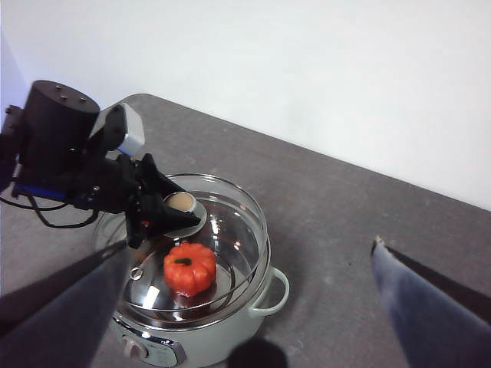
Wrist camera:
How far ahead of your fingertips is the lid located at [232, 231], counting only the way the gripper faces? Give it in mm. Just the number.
389
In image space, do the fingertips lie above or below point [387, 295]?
above
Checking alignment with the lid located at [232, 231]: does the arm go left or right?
left
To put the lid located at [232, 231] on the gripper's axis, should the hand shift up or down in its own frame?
down
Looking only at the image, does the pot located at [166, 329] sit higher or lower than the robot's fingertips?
lower
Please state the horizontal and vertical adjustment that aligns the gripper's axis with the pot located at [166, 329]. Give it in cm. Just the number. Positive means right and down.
[-10.0, 23.6]
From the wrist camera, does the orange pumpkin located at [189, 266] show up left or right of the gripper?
left
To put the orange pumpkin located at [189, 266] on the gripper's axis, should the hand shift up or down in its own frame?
down
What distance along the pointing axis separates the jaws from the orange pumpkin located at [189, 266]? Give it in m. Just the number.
0.309
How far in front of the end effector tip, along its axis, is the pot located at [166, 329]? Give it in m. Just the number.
0.203
